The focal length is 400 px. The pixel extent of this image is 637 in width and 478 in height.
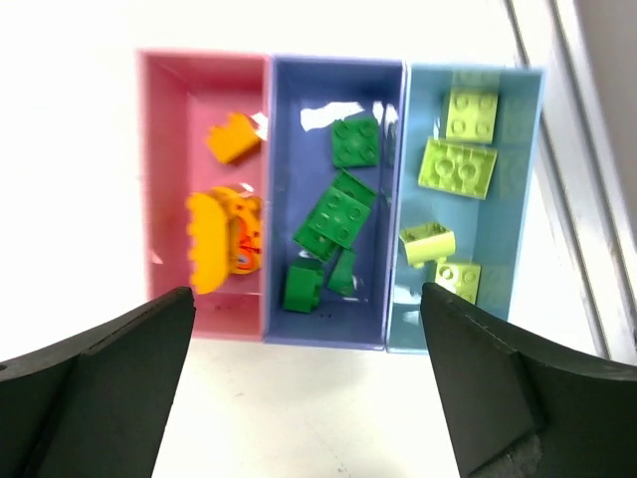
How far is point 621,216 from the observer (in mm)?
307

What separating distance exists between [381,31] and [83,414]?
0.285 m

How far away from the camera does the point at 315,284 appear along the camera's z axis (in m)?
0.275

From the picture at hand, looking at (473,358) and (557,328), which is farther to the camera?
(557,328)

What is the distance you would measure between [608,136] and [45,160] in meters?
0.434

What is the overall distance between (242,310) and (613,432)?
0.242 meters

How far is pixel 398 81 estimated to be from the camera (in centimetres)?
22.2

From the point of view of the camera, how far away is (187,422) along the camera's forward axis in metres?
0.336

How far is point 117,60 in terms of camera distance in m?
0.286

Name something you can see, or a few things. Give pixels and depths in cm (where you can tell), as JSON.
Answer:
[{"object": "light blue bin", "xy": [518, 239], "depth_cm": 22.8}, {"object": "dark blue bin", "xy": [290, 129]}, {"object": "orange-yellow brick", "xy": [234, 137], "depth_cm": 25.8}, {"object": "pink bin", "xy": [164, 169], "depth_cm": 24.9}]

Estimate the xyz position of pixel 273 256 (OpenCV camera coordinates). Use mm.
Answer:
(-30, 9, 247)

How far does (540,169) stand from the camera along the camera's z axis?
11.77 inches

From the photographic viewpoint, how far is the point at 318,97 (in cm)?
28.0

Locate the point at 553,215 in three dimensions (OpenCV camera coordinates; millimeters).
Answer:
(182, -20, 304)

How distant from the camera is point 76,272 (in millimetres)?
316

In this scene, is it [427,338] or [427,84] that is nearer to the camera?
[427,338]

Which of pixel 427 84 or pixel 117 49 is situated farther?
pixel 117 49

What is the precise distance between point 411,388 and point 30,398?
300 mm
